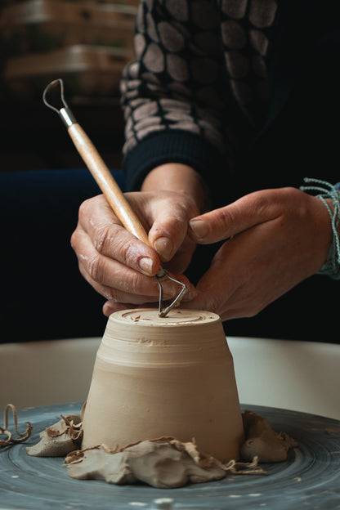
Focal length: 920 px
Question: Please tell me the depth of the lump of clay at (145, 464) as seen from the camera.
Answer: 0.608 m

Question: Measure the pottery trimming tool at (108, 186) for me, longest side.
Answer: 0.212 m

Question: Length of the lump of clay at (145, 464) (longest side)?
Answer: 0.104 m

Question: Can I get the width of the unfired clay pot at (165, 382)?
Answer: 0.102 m

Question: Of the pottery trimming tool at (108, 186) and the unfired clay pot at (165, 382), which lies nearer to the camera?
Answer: The unfired clay pot

